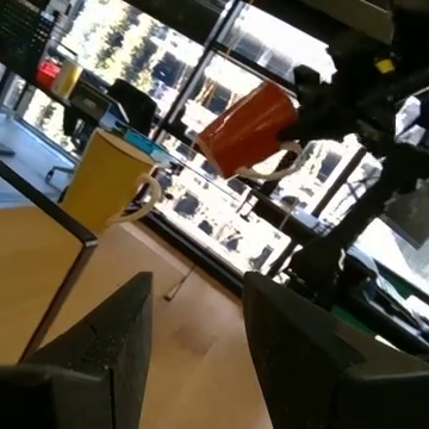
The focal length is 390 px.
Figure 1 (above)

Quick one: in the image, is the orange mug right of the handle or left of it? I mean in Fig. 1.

right

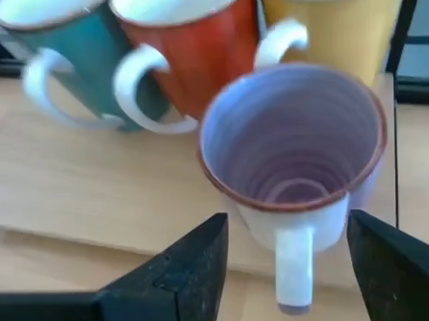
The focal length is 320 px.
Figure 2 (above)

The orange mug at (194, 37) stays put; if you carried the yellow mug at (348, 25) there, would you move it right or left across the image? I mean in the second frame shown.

left

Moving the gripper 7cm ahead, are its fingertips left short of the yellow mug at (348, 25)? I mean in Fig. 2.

yep

